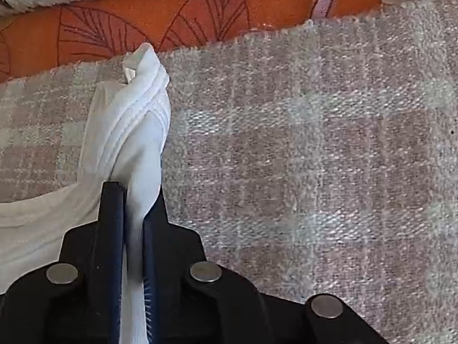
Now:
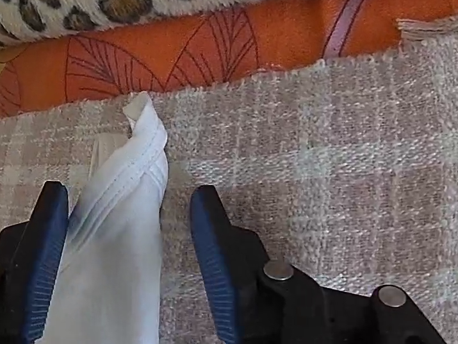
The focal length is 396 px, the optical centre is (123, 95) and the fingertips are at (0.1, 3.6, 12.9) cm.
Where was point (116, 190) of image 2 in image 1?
[121, 130]
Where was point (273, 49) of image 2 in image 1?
[263, 12]
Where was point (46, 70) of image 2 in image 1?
[37, 39]
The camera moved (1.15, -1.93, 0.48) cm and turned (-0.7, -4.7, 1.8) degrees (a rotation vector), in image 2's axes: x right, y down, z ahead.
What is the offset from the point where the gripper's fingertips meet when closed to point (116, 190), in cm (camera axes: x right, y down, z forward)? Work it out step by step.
In image 1: (121, 130)
Lens distortion: small
Corrected for the turn = (121, 130) rotated by (0.7, 4.7, -1.8) degrees = (155, 125)
Disparity in y = 125 - 190 = -65 px
Pixels from centre = 125 - 95 = 30 px
Depth = (focal length * move down - pixels from centre * move ahead) / disparity = (396 * (-1.93) - 30 * 0.48) / (-65) = (-764.28 - 14.4) / (-65) = -778.68 / (-65) = 12.0 cm
Right of the camera = (x - centre x) * depth / focal length = (116 - 123) * 12.0 / 396 = -0.2 cm
Down from the camera = (y - centre y) * depth / focal length = (190 - 95) * 12.0 / 396 = 2.9 cm
Offset = (right, down, depth) - fingertips = (-0.2, 2.9, 12.0) - (0.1, 3.6, 12.9) = (-0.3, -0.7, -0.9) cm
Is that point where the fingertips would close? yes
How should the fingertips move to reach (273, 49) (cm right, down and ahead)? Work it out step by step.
In image 1: (263, 12)
Lens distortion: large, but it mostly cancels out here
Corrected for the turn = (263, 12) rotated by (0.7, 4.7, -1.8) degrees = (298, -1)
Disparity in y = -1 - 49 = -50 px
Pixels from centre = -1 - 95 = -96 px
Depth = (focal length * move down - pixels from centre * move ahead) / disparity = (396 * (-1.93) - (-96) * 0.48) / (-50) = (-764.28 - (-46.08)) / (-50) = -718.2 / (-50) = 14.4 cm
Right of the camera: about 5.7 cm
Down from the camera: about -1.8 cm
Offset = (right, down, depth) - fingertips = (5.7, -1.8, 14.4) - (0.1, 3.6, 12.9) = (5.6, -5.4, 1.5) cm
Is that point where the fingertips would close? no
